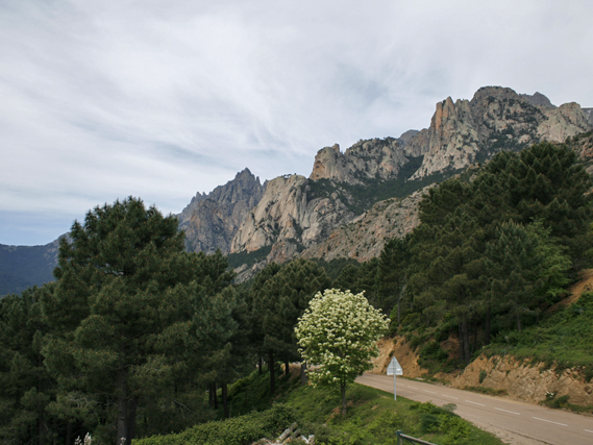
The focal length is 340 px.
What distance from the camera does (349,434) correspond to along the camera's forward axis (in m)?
13.4

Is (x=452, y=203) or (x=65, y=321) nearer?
(x=65, y=321)

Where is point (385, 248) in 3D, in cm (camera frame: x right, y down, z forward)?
(1172, 348, 4460)

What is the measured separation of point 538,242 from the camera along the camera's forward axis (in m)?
21.5

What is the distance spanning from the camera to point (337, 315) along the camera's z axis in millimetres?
15732

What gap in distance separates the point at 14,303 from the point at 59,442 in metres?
11.3

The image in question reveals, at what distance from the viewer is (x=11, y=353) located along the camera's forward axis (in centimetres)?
2328

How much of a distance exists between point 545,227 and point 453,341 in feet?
40.1

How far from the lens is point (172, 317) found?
656 inches

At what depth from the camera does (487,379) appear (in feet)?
67.8

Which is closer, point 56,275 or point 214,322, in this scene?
point 56,275

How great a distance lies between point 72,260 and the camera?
15756 mm

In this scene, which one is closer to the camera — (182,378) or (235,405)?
(182,378)

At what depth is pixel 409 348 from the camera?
3446cm

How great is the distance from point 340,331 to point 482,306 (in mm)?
12469

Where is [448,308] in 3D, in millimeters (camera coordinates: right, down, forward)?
(11420, 6515, 25325)

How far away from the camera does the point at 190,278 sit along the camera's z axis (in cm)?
1864

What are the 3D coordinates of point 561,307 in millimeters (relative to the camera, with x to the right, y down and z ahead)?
(16701, 5409, 21338)

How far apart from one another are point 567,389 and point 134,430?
20761mm

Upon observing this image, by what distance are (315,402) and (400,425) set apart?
33.3ft

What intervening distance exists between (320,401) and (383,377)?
465 inches

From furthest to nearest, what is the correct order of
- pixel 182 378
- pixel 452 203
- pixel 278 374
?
pixel 278 374, pixel 452 203, pixel 182 378

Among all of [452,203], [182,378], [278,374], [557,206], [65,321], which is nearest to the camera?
[65,321]
